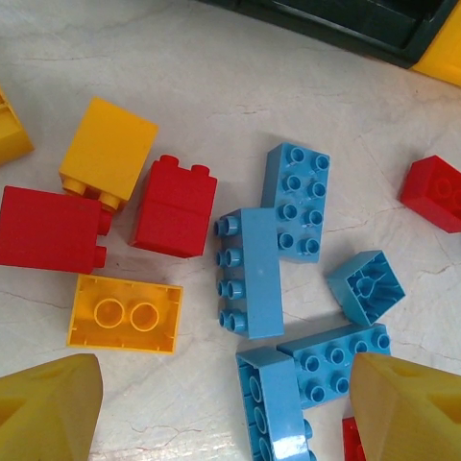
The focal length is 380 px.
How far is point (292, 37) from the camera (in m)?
0.24
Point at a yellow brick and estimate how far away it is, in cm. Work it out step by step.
Position in the image: (124, 314)
Edges: (72, 309), (178, 323)
Size in the image = sqrt((178 - 72)^2 + (323 - 309)^2) = 107 px
Real size ≈ 4.7 cm
Depth = focal length * real size / size in the image = 380 * 4.7 / 107 = 16.7 cm
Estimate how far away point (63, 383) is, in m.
0.07
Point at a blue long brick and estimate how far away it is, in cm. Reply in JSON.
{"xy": [271, 403], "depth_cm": 17.9}
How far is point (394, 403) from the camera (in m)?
0.07
